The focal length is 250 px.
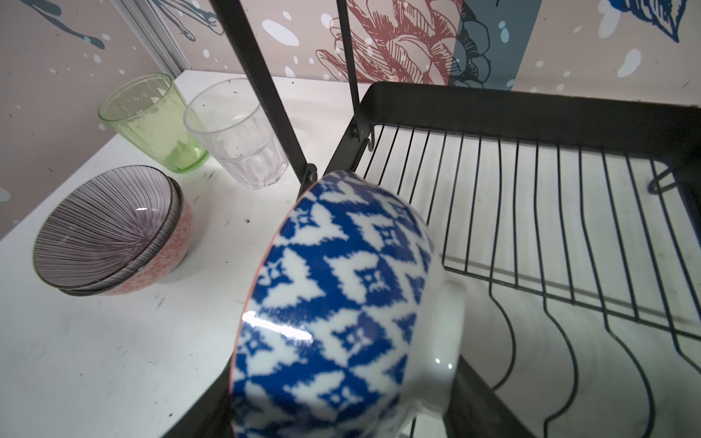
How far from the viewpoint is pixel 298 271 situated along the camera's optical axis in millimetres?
67

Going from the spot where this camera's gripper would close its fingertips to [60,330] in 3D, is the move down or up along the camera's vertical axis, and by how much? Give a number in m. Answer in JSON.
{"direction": "down", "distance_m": 0.057}

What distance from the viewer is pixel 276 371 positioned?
0.06 m

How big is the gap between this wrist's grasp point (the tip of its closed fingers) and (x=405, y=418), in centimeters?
2.8

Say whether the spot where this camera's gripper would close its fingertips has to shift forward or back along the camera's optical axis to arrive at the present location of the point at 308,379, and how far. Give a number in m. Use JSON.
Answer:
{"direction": "back", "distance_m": 0.032}

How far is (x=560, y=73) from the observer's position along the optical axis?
32.2 centimetres

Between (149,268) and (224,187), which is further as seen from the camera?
(224,187)

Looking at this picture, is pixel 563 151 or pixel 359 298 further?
pixel 563 151

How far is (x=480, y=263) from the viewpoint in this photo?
0.20 m

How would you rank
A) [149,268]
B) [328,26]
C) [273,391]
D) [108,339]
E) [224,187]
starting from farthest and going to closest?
[328,26], [224,187], [108,339], [149,268], [273,391]

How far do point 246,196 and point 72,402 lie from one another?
22.3cm

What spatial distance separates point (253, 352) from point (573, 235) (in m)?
0.26

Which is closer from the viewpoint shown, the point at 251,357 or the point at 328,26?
the point at 251,357

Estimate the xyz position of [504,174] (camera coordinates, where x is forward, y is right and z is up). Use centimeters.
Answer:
(24.5, 15.4, 3.8)

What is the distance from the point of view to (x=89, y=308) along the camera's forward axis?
0.827ft

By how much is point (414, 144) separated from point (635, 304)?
0.21m

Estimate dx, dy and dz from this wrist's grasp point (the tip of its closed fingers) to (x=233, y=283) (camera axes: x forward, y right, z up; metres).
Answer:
(0.149, -0.113, -0.012)

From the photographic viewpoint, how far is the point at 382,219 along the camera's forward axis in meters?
0.08

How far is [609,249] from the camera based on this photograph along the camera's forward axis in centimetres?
19.6

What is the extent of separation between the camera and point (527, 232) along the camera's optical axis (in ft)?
0.69

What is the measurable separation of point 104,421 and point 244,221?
187mm

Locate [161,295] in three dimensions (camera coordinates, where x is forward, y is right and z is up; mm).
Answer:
(248, -189, -76)

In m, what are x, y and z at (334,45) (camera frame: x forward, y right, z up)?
(0.397, -0.024, 0.257)

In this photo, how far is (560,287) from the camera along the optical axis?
0.18 metres

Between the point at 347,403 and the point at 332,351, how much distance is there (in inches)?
0.50

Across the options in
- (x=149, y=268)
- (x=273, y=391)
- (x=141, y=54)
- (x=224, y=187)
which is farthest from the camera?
(x=141, y=54)

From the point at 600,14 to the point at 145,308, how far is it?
0.57 meters
